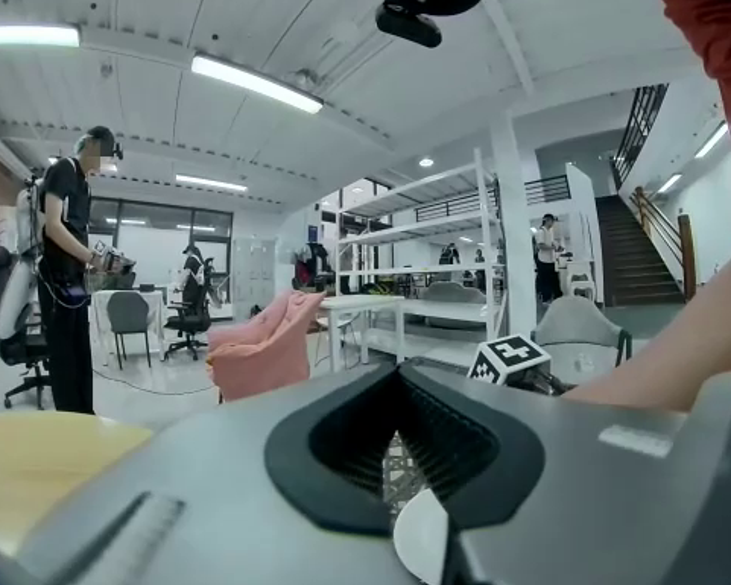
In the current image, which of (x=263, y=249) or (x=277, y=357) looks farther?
(x=263, y=249)

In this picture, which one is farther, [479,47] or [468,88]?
[468,88]

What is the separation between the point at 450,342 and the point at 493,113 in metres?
2.614

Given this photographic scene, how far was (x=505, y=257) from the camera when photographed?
192.0 cm

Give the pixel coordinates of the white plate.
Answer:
(421, 538)

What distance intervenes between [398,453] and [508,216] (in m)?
2.224

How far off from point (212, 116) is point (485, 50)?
3101 millimetres

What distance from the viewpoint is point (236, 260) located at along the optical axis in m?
4.924

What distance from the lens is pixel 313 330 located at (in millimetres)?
4162

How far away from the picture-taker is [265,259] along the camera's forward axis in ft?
17.387

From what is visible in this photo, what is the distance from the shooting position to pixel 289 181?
158.80 inches

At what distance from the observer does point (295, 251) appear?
19.754 feet

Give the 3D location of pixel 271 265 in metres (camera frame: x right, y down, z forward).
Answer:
(-2.296, -0.620, 5.409)

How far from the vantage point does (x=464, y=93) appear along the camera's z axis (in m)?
1.737

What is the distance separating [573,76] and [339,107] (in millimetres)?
2524

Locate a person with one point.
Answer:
[67, 263]

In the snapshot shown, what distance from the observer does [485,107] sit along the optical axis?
177.9 cm

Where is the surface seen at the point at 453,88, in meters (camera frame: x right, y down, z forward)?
(0.882, -2.092, 1.690)

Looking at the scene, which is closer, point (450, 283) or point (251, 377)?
point (251, 377)
